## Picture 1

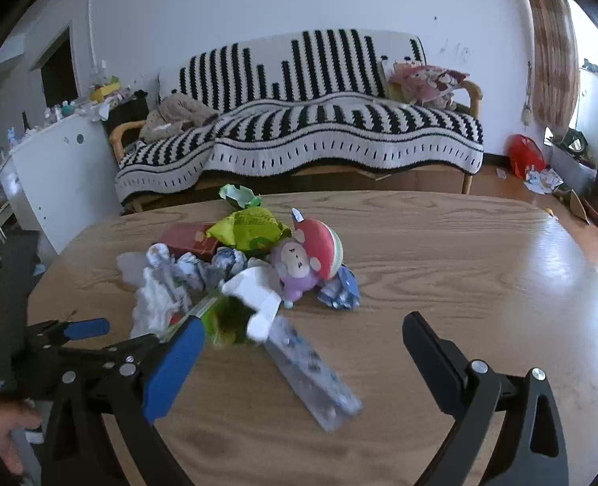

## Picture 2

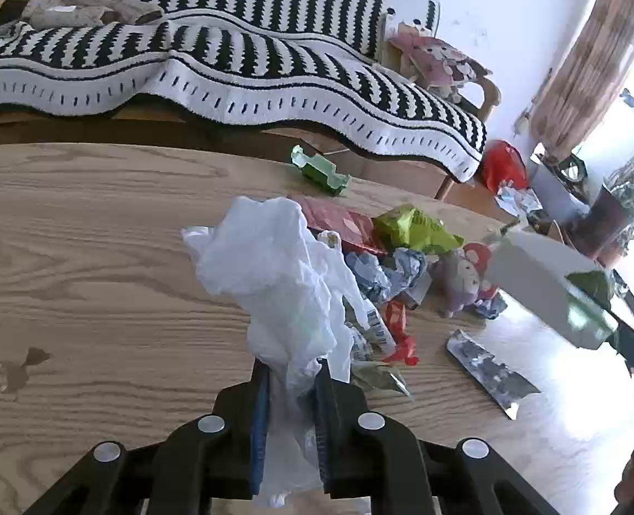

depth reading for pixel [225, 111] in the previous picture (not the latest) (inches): 46.2
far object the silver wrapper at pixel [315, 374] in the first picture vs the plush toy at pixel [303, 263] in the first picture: plush toy
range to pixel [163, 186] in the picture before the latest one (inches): 35.5
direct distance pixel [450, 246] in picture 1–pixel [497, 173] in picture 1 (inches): 73.1
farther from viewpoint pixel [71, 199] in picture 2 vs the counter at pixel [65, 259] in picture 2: pixel [71, 199] in picture 2
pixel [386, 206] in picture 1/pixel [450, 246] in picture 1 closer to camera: pixel [450, 246] in picture 1
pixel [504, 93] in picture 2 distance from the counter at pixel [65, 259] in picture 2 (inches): 94.9
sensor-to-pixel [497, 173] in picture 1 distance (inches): 55.0
